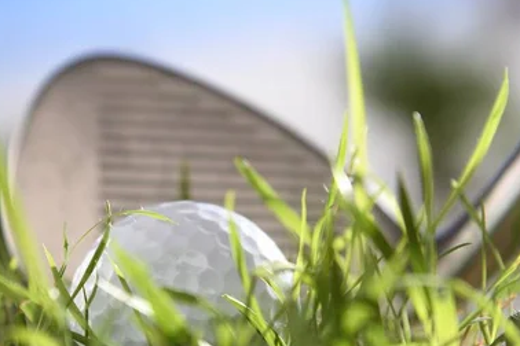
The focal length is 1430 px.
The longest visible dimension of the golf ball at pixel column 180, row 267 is 4.0 cm.
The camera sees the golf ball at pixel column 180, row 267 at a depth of 27.8 cm.
